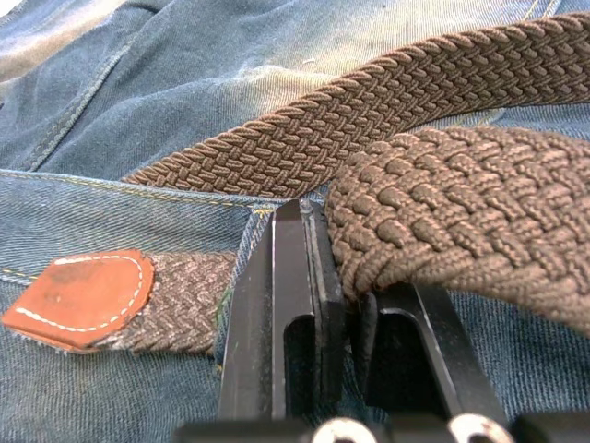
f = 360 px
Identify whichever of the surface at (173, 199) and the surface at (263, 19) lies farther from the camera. The surface at (263, 19).
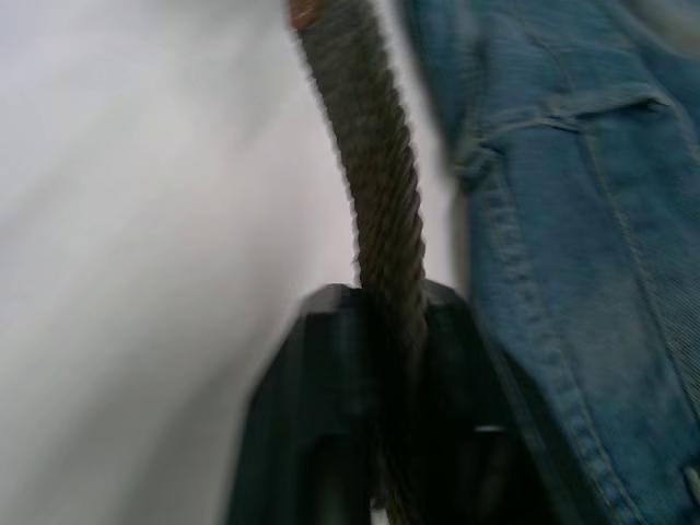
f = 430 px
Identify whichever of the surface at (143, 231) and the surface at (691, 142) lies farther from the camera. The surface at (691, 142).
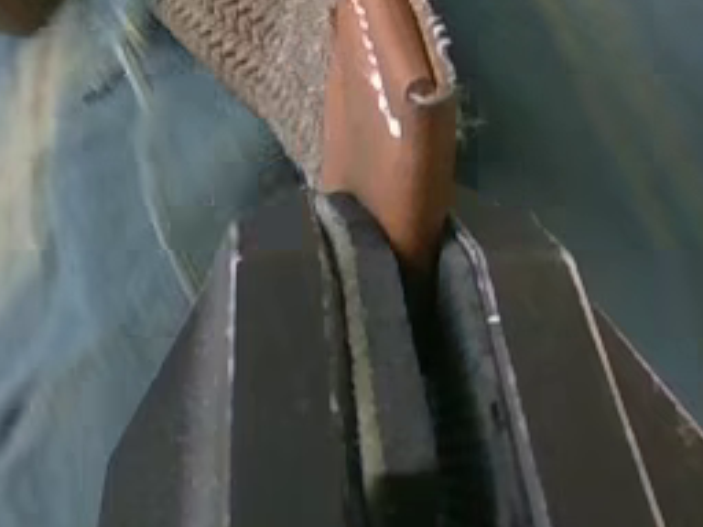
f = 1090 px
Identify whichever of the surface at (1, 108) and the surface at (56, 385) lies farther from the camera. The surface at (1, 108).
